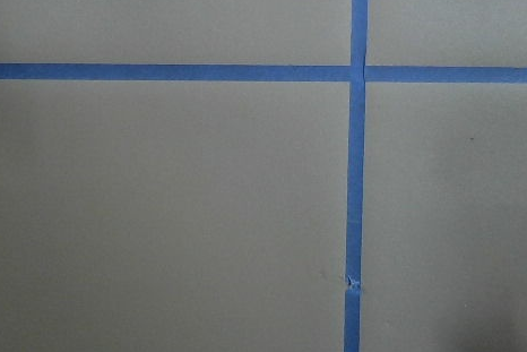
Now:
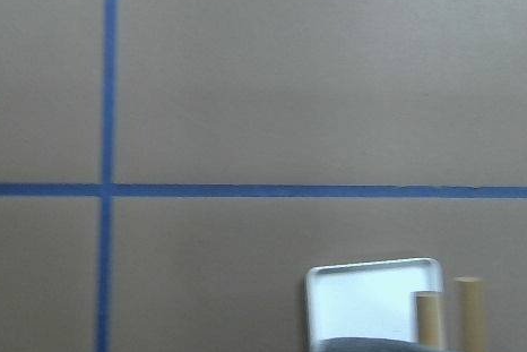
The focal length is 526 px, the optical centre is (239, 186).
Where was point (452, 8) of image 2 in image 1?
out of view
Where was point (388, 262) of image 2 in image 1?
out of view
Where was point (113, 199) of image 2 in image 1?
[366, 85]
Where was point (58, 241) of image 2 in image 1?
[301, 137]
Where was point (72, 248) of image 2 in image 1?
[318, 145]
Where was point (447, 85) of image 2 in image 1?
out of view
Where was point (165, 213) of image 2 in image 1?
[429, 102]
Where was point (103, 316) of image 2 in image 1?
[354, 226]
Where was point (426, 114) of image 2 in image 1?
out of view
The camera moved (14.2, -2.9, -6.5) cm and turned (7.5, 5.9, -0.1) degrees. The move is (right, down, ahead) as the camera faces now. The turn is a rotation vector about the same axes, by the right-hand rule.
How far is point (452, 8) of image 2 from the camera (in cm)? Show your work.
Match in image 1: out of view, so can't triangulate
Depth ≈ 44.7 cm
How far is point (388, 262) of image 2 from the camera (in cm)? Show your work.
Match in image 1: out of view, so can't triangulate
Depth ≈ 42.3 cm
